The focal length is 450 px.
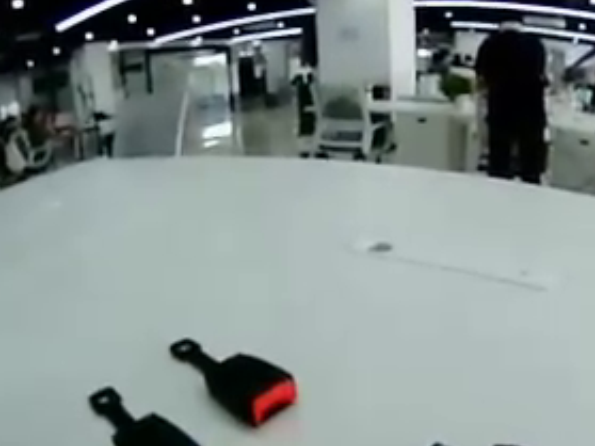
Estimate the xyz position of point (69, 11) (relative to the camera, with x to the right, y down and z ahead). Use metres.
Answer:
(-3.149, -3.159, 5.326)

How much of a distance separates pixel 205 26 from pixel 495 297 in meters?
6.60

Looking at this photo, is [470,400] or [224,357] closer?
[470,400]

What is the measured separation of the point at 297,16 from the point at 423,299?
5.93 meters

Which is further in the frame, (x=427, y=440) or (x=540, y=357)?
(x=540, y=357)

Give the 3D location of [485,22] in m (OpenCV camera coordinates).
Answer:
(2.456, -2.787, 5.258)

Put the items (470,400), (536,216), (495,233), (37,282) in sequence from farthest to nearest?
1. (536,216)
2. (495,233)
3. (37,282)
4. (470,400)

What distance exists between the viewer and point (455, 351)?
1.384ft

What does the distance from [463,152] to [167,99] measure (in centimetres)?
224.8

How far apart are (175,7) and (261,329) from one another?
686.5 centimetres

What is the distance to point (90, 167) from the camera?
1.73m

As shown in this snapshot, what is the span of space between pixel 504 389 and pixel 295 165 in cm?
105.2

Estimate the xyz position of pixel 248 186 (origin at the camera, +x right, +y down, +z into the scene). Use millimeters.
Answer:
(-121, -92, 1119)

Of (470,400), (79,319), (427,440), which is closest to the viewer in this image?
(427,440)

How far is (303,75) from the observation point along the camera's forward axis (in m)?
5.35

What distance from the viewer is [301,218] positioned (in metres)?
0.85

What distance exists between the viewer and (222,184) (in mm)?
1154

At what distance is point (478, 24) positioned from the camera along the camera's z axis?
530.7 centimetres

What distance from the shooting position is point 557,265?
0.61 metres

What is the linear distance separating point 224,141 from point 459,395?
18.271 ft

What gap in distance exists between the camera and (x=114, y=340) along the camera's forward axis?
0.47 meters

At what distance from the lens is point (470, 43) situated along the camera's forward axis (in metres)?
5.42

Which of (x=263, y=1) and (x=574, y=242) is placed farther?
(x=263, y=1)
